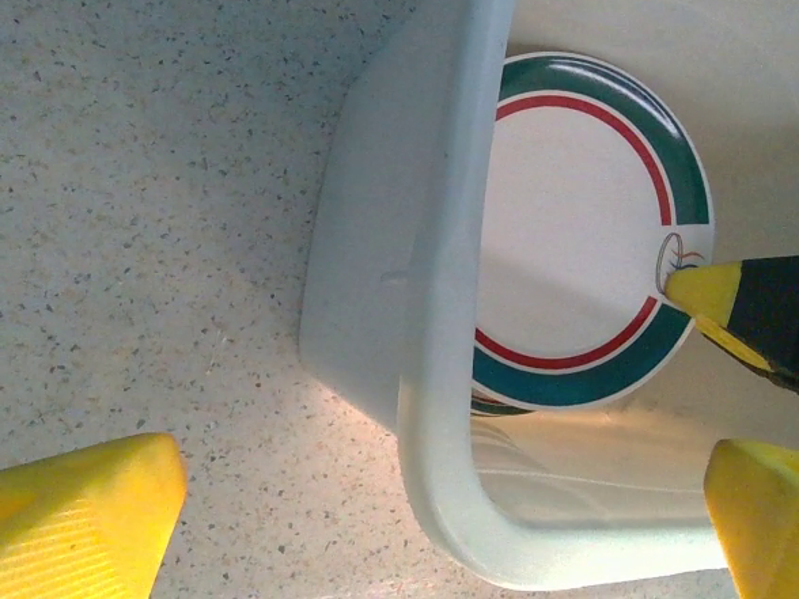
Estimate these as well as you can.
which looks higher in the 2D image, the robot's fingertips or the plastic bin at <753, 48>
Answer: In the 2D image, the plastic bin at <753, 48> appears higher than the robot's fingertips.
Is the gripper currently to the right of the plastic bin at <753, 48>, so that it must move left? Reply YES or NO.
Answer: NO
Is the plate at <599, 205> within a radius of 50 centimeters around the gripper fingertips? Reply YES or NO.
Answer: YES
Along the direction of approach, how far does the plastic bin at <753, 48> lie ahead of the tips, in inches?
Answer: Roughly 8.2 inches ahead of the tips.
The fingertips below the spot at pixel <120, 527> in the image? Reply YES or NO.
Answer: NO.
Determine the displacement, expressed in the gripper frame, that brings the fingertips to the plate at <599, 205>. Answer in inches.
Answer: It's 3.3 inches to the right, 1.0 inches down and 8.1 inches forward in the gripper's frame.
